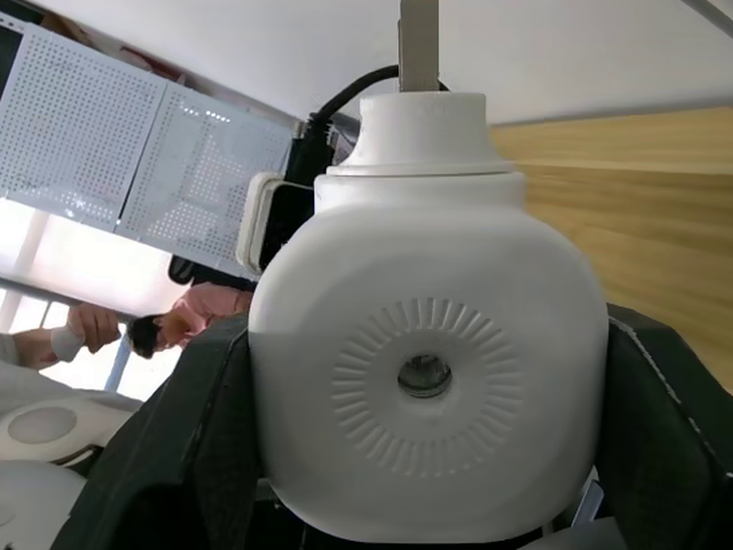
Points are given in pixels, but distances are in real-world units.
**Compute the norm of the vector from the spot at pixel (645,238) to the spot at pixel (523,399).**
39.1 cm

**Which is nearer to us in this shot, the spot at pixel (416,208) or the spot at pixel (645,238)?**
The spot at pixel (416,208)

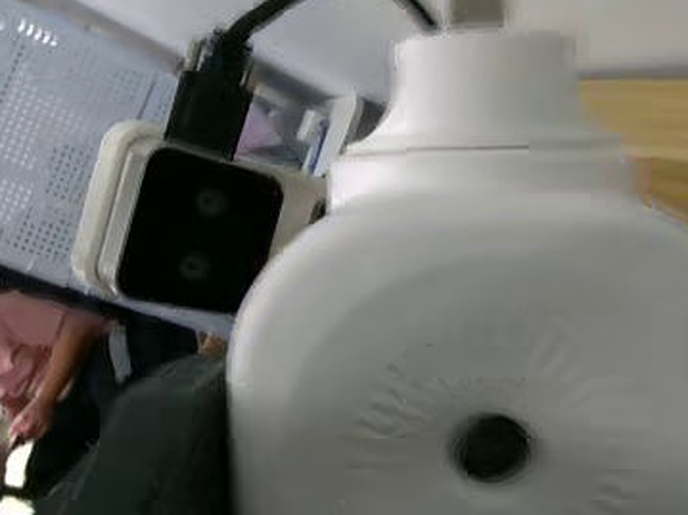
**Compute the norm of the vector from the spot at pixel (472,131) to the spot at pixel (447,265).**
1.7 cm

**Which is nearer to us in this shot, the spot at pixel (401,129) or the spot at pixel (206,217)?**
The spot at pixel (401,129)

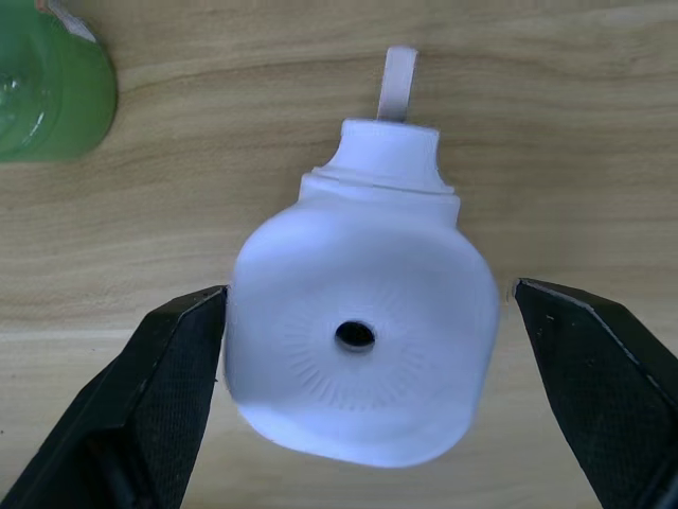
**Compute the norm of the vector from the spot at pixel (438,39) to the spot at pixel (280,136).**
4.7 cm

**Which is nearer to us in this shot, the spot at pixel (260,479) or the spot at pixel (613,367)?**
The spot at pixel (613,367)

